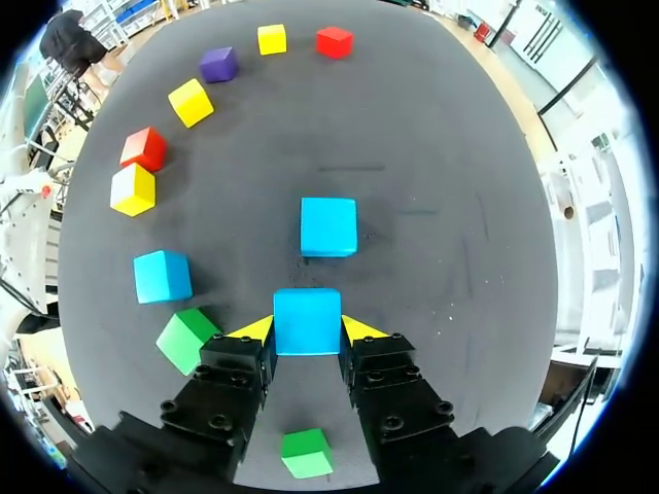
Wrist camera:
Can you tell me whether point (x=480, y=282) or point (x=356, y=71) is closer to the camera?
Answer:
Point (x=480, y=282).
Distance from point (x=240, y=198) to point (x=229, y=292)? Round it.
Answer:
3 inches.
Point (x=240, y=198) closer than 7 inches to the lens? Yes or no?
Answer:
Yes.
I want to know how far point (x=469, y=292) is from point (x=356, y=71). Round it.
Answer:
9 inches.
Between point (x=480, y=282) and point (x=372, y=175), what's the distance? Round it.
Answer:
5 inches.
Is the separation between point (x=372, y=175) and the camera under 10 inches? Yes or no?
Answer:
Yes.
